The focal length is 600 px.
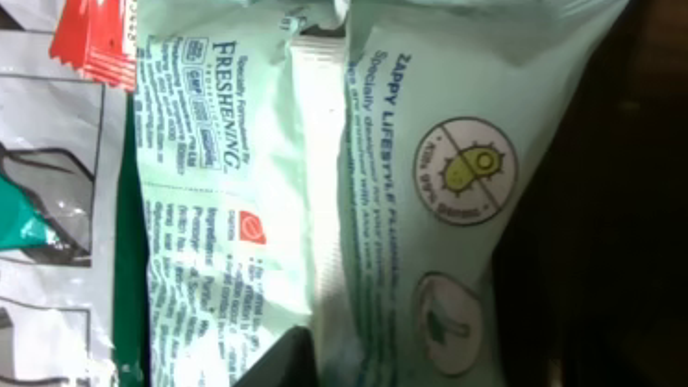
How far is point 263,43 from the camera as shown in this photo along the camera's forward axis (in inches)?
3.49

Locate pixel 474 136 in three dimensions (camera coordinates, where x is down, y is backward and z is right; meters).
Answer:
(-0.007, -0.076, 0.017)

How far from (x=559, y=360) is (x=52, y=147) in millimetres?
107

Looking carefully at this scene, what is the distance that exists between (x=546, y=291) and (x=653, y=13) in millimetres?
48

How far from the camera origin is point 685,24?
83mm

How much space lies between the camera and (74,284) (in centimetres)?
13.4

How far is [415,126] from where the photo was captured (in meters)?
0.08

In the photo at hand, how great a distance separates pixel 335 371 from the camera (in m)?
0.09

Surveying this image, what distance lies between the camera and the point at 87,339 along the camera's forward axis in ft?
0.44

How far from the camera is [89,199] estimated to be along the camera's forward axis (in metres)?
0.13

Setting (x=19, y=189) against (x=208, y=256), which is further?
(x=19, y=189)

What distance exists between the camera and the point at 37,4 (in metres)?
0.13

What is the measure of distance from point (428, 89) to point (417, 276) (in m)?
0.03

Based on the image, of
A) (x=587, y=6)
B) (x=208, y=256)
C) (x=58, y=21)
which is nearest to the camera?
(x=587, y=6)

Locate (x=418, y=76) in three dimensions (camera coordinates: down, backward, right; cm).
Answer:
(-1.5, -7.6, 1.0)

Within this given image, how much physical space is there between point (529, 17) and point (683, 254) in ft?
0.14

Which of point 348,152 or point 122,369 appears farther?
point 122,369

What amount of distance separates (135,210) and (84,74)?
0.03 metres

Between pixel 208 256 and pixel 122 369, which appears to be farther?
pixel 122 369

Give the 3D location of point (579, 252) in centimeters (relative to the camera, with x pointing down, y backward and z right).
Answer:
(1.0, -9.5, 3.9)

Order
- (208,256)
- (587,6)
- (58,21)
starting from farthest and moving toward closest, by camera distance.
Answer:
1. (58,21)
2. (208,256)
3. (587,6)

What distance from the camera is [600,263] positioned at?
0.307ft

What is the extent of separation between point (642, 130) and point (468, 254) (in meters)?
0.04
